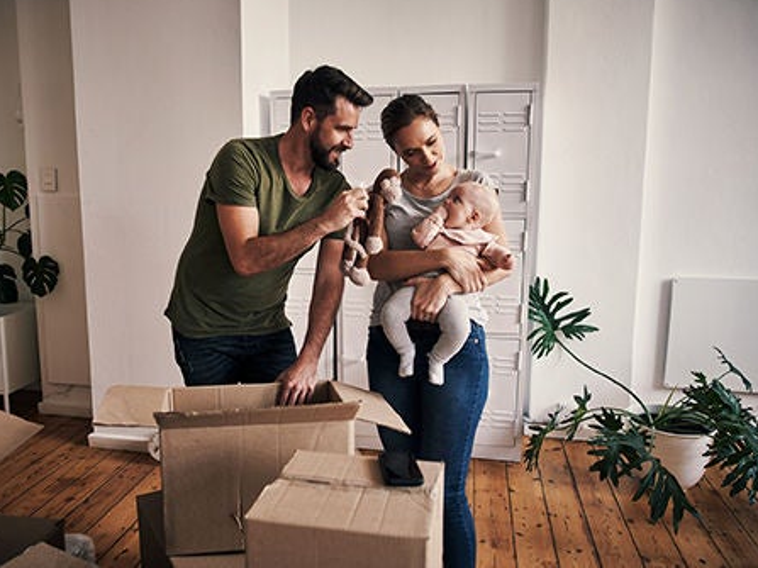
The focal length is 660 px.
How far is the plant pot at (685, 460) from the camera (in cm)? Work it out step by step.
Edges: (684, 433), (684, 490)
True span: about 21.4 cm
Span in the image = 490 - 433 = 57 px
Distance from the camera = focal length * true span / span in the image = 660 * 21.4 / 57 = 247.8 cm
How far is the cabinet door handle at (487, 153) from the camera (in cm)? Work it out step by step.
Edges: (473, 155), (501, 153)
True span: about 11.4 cm
Span in the image = sqrt((501 - 473)^2 + (155 - 153)^2) = 28 px
Distance from the camera = focal length * true span / span in the image = 660 * 11.4 / 28 = 268.7 cm
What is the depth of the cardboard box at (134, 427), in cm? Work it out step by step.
Edges: (88, 437), (159, 451)
True span: about 14.0 cm
Span in the image = sqrt((159 - 88)^2 + (451 - 437)^2) = 72 px
Distance from the camera = focal length * true span / span in the image = 660 * 14.0 / 72 = 128.3 cm
